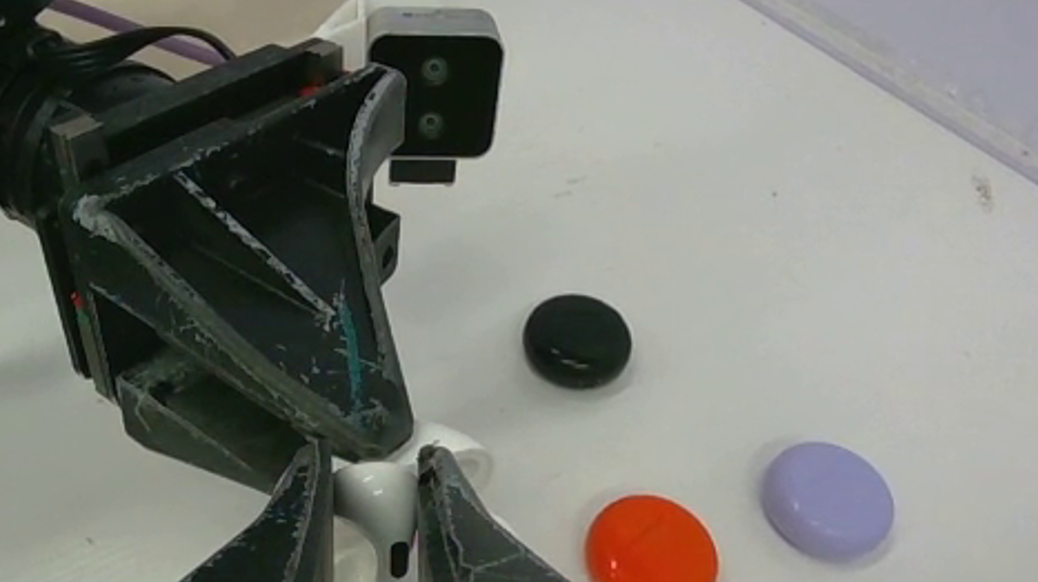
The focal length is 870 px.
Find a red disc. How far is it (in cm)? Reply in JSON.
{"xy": [650, 552], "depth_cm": 32.1}
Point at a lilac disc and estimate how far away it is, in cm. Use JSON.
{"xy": [827, 505], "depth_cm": 33.7}
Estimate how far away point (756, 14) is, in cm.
61.2
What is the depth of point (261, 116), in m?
0.205
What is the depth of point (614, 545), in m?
0.323
